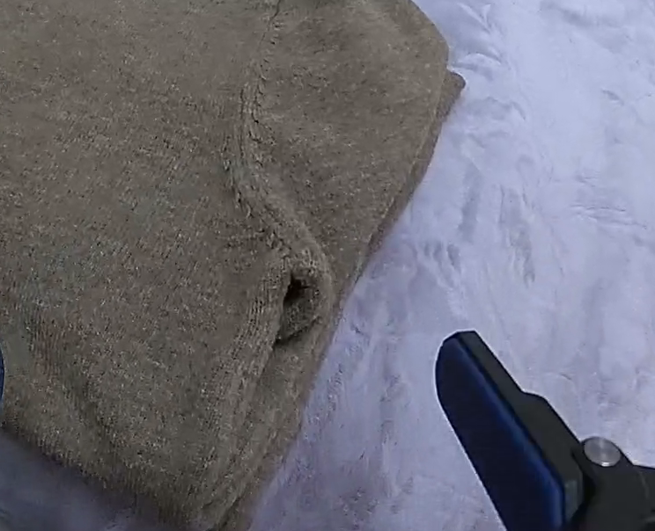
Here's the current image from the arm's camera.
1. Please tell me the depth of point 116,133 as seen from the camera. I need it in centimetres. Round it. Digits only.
17
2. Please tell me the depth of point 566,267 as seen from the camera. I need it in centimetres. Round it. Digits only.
23
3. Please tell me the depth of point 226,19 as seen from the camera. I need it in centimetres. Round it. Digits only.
21
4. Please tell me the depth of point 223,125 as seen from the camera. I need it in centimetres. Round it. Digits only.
18
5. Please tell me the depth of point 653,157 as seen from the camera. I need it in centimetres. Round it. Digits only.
27
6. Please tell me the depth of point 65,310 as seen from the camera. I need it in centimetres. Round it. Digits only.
14
